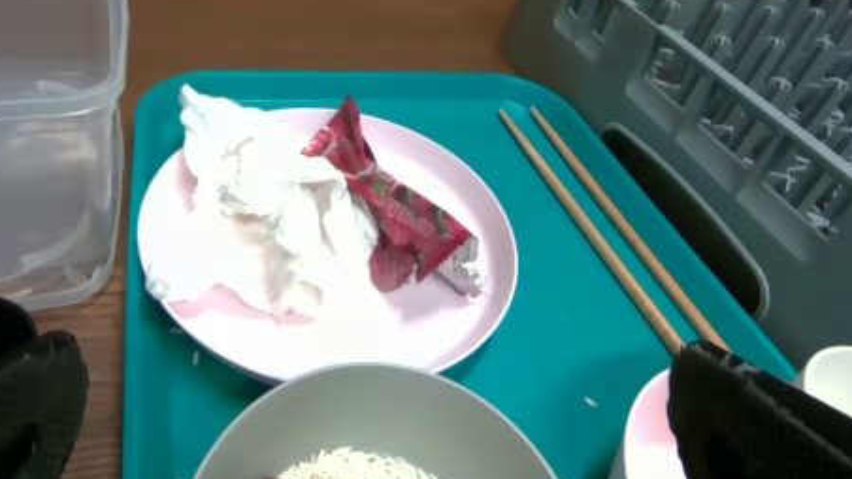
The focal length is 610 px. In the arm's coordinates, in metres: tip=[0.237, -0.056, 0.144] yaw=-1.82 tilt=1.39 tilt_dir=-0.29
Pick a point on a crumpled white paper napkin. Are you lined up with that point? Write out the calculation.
Crumpled white paper napkin: at (255, 193)
Where the gripper would land if it went straight down: below the image
Gap right in the image ≈ -0.038 m
Gap up in the image ≈ 0.168 m
Image right, in the arm's axes = (cos(yaw), sin(yaw)) = (cos(-1.82), sin(-1.82)) = (-0.247, -0.969)
Image up, in the arm's axes = (-sin(yaw), cos(yaw)) = (0.969, -0.247)
Move = gap right * image right + gap up * image up = -0.038 * (-0.247, -0.969) + 0.168 * (0.969, -0.247) = (0.172, -0.005) m
Target = tip + move = (0.237, -0.056) + (0.172, -0.005) = (0.409, -0.061) m
Distance to move = sqrt(0.172^2 + (-0.005)^2) = 0.172 m
Lined up (within 0.02 m)? 0.172 >= 0.02, so no
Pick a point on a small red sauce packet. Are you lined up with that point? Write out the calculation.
Small red sauce packet: at (389, 200)
Where the gripper would land if it went straight down: below the image
Gap right in the image ≈ 0.027 m
Gap up in the image ≈ 0.166 m
Image right, in the arm's axes = (cos(yaw), sin(yaw)) = (cos(-1.82), sin(-1.82)) = (-0.247, -0.969)
Image up, in the arm's axes = (-sin(yaw), cos(yaw)) = (0.969, -0.247)
Move = gap right * image right + gap up * image up = 0.027 * (-0.247, -0.969) + 0.166 * (0.969, -0.247) = (0.154, -0.067) m
Target = tip + move = (0.237, -0.056) + (0.154, -0.067) = (0.391, -0.123) m
Distance to move = sqrt(0.154^2 + (-0.067)^2) = 0.168 m
Lined up (within 0.02 m)? 0.168 >= 0.02, so no
